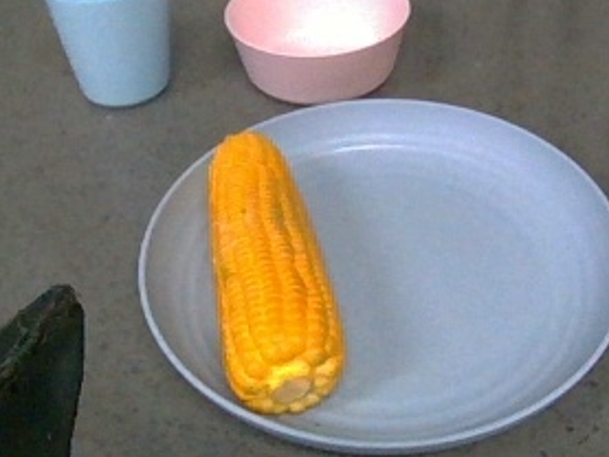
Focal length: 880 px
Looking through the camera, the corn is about 36.0 centimetres away.
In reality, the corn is 4.7 centimetres wide.
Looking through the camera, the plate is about 42.3 centimetres away.
